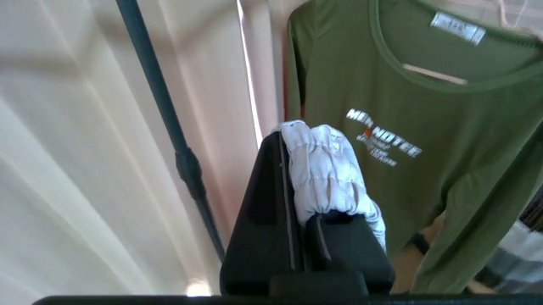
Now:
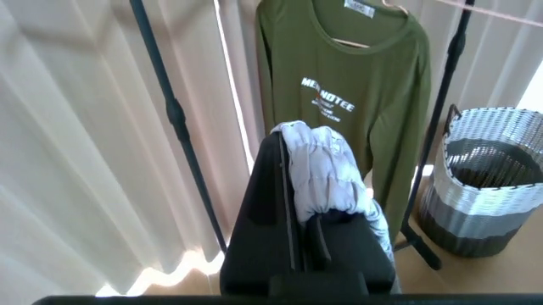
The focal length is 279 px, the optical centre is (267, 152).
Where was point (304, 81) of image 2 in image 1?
[350, 113]
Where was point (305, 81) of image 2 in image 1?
[351, 113]
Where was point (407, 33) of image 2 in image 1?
[540, 72]
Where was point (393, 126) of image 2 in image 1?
[486, 188]
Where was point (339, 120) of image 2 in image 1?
[395, 164]
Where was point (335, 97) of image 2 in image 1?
[394, 138]
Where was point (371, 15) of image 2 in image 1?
[476, 40]
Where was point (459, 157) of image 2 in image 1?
hidden
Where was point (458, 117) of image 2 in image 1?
hidden
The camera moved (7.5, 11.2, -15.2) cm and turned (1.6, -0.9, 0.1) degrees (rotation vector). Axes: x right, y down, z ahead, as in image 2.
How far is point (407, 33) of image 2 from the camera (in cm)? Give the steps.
Same point in image 1: (540, 72)
Lens distortion: too large to triangulate
Depth ~ 44.8 cm
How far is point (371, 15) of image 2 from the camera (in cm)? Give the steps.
Same point in image 1: (476, 40)
Lens distortion: small
Without the rotation = (476, 40) rotated by (-1.6, 0.9, -0.1) degrees = (480, 47)
Parallax in x = 480 - 371 = 109 px
Pixels from centre = 480 - 267 = 213 px
Depth = (focal length * move right - pixels from centre * move ahead) / parallax = (279 * 7.5 - 213 * (-15.2)) / 109 = (2092.5 - (-3237.6)) / 109 = 5330.1 / 109 = 48.9 cm
